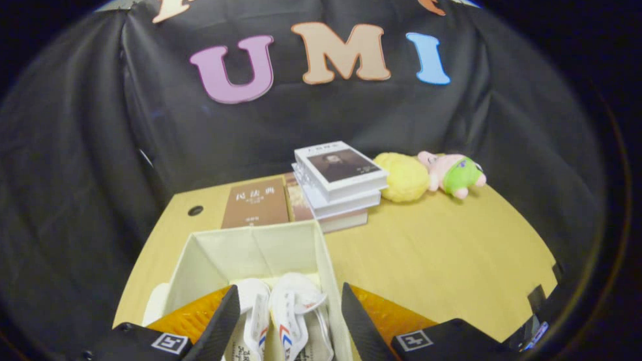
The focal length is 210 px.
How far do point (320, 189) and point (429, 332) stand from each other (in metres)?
0.428

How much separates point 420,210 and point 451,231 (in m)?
0.108

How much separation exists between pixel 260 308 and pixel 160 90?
34.44 inches

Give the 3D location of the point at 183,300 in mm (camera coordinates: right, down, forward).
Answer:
(-166, 163, 180)

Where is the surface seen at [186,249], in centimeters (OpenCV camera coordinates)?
(-18.1, 10.4, 23.3)

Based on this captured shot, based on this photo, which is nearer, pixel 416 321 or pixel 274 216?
pixel 416 321

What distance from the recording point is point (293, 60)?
0.656 m

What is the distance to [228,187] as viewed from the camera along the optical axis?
65.3 centimetres

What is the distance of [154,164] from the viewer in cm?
69.3

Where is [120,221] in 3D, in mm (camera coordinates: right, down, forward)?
(-725, 138, 509)

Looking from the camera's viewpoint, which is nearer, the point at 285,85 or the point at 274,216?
the point at 274,216

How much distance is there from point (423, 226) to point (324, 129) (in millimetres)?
557

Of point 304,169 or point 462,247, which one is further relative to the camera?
point 304,169

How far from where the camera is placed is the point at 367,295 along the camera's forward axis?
0.368 feet

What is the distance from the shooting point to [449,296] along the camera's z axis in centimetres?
29.5

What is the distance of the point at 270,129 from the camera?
0.794 m

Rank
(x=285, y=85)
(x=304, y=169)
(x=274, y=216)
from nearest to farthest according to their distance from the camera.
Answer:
(x=274, y=216), (x=304, y=169), (x=285, y=85)

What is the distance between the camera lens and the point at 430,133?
0.866m

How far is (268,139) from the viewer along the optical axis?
81.0cm

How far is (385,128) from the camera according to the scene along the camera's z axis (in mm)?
854

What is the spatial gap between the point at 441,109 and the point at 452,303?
2.848 feet

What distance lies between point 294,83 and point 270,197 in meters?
0.491

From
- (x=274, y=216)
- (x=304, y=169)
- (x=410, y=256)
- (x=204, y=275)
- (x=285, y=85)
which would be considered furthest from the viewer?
(x=285, y=85)
